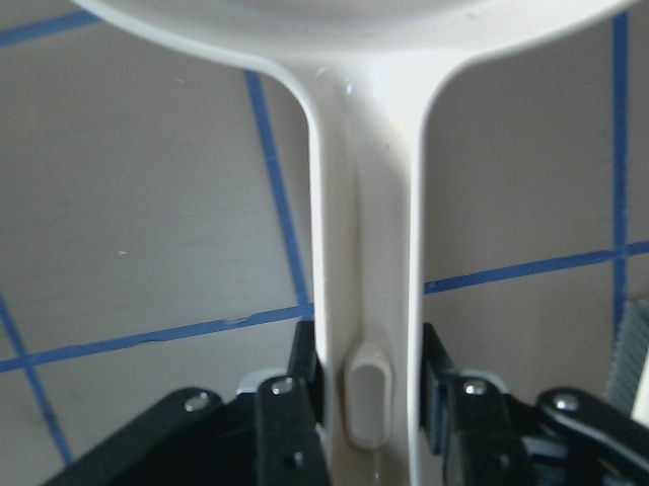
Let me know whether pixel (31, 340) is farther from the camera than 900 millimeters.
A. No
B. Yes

A.

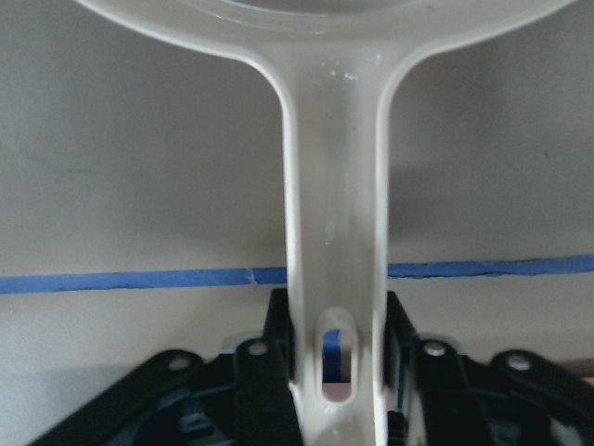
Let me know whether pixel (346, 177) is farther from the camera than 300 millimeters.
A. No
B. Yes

A.

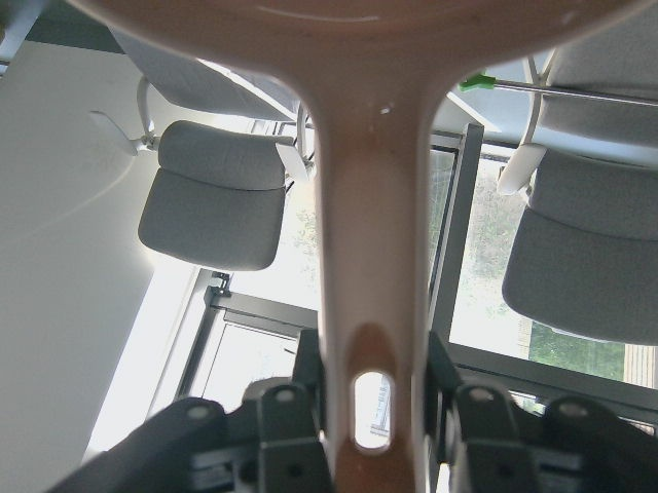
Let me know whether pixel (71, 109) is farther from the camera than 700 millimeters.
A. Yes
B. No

A.

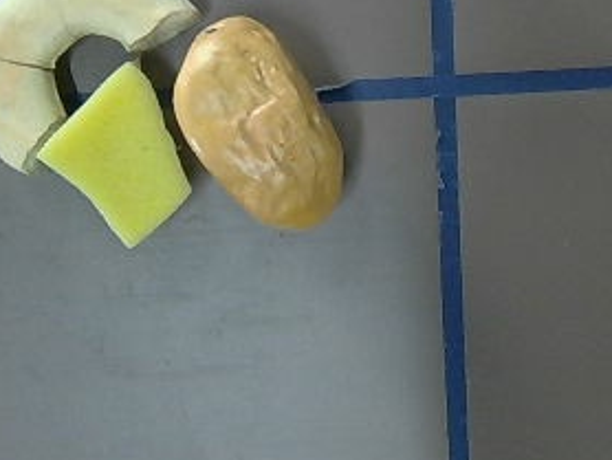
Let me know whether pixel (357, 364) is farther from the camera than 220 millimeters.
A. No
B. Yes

B.

